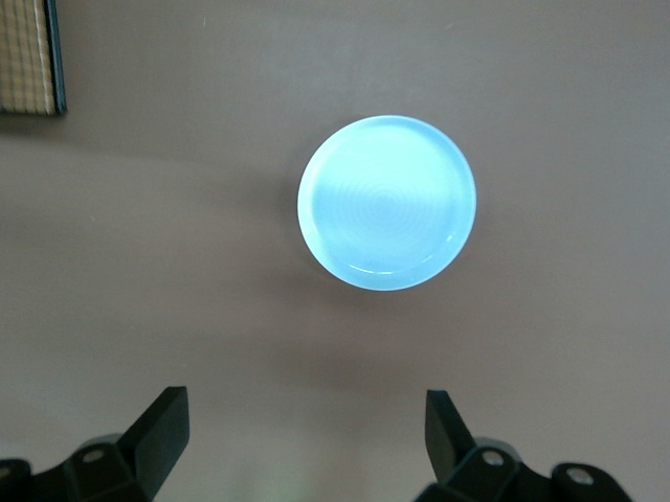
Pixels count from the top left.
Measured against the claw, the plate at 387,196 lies right.
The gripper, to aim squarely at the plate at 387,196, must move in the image up.
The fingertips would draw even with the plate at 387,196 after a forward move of 27.9 centimeters.
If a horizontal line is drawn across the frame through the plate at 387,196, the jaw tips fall below it.
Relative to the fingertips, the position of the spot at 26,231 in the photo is higher.
